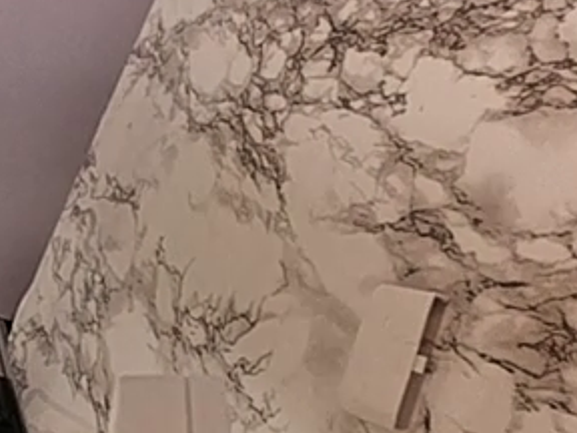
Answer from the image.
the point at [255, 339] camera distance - 35 centimeters
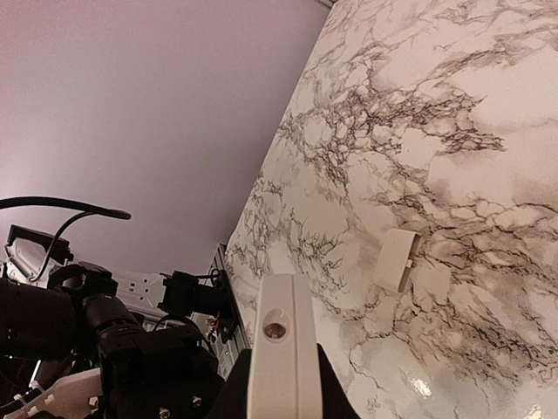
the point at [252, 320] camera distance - 48 centimeters
